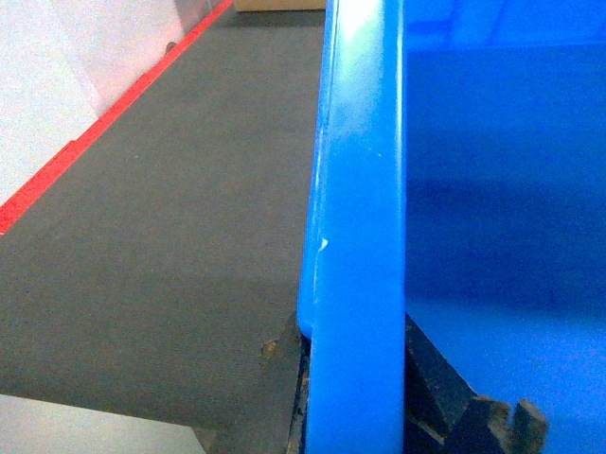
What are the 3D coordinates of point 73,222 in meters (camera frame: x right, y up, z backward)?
(-0.319, 0.018, -0.510)

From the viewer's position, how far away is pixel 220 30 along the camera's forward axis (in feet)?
3.454

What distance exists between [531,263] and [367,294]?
0.659 ft

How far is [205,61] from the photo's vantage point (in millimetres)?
891

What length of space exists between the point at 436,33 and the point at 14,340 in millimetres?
466

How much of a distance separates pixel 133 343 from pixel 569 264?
363 millimetres

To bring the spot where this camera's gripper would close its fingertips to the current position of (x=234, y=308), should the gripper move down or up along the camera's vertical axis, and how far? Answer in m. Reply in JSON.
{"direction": "down", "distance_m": 0.051}

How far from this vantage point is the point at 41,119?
612 millimetres

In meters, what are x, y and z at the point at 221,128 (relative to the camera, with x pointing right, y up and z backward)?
(-0.156, 0.186, -0.657)

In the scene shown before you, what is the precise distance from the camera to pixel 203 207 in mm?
504

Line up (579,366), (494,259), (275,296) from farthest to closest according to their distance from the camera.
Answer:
(275,296) > (494,259) > (579,366)

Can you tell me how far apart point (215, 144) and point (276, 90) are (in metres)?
0.210

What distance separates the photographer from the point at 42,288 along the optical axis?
0.430 metres

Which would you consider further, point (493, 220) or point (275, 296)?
point (275, 296)

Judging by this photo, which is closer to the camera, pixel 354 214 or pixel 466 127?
pixel 354 214

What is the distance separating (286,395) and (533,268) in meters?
0.210

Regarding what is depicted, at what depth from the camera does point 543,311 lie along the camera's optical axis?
211mm

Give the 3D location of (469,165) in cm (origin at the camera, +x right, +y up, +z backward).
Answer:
(9.9, 4.5, -24.0)

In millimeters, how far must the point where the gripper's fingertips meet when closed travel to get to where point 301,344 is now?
29

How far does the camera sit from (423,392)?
0.068m

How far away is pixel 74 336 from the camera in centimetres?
38.0

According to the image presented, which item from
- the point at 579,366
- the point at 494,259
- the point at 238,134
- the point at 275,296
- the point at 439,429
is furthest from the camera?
the point at 238,134

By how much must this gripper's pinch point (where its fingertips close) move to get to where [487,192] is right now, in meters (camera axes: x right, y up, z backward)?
(0.101, 0.050, -0.138)

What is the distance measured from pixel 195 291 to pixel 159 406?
0.399ft

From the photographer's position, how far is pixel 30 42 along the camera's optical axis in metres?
0.611

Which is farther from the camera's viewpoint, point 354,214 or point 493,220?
point 493,220

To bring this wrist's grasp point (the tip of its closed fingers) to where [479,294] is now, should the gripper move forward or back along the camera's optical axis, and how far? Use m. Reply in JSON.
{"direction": "forward", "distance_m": 0.119}
